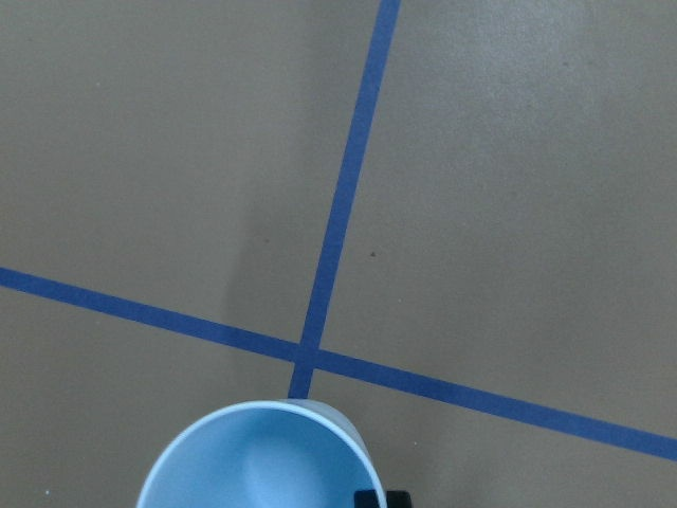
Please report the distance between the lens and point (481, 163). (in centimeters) ~24.0 centimeters
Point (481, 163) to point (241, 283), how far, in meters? ~0.135 meters
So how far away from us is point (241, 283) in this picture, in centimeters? ~25.2 centimeters
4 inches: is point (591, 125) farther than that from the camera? yes
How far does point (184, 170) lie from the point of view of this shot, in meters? ~0.256 meters
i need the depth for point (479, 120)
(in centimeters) ~24.1 centimeters
